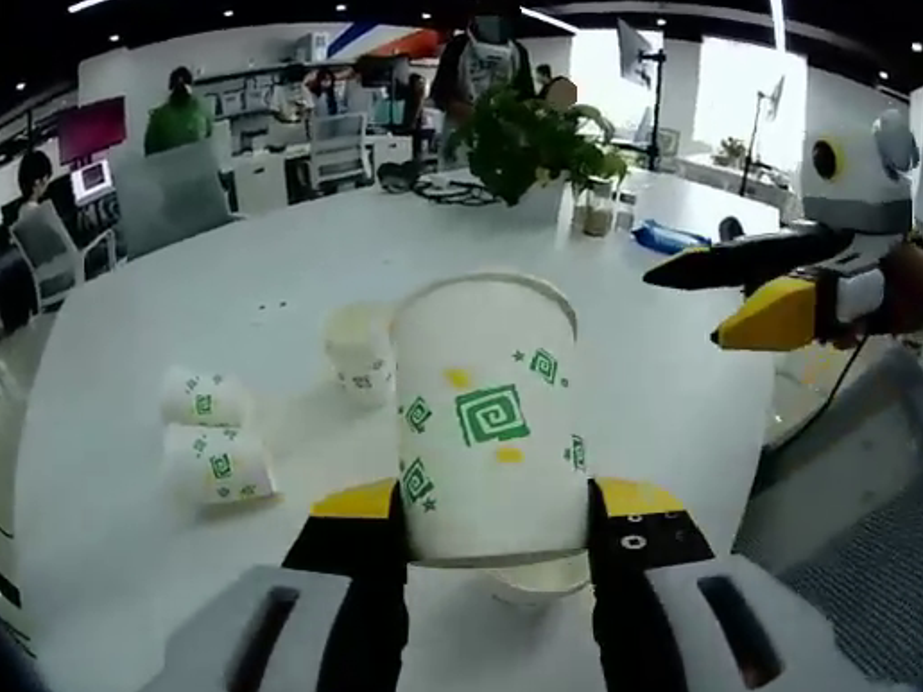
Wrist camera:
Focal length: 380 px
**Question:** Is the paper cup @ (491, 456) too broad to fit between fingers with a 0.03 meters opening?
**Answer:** Yes.

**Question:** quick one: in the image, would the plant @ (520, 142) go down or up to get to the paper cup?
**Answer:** Down.

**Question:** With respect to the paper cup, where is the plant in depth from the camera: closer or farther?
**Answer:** Farther.

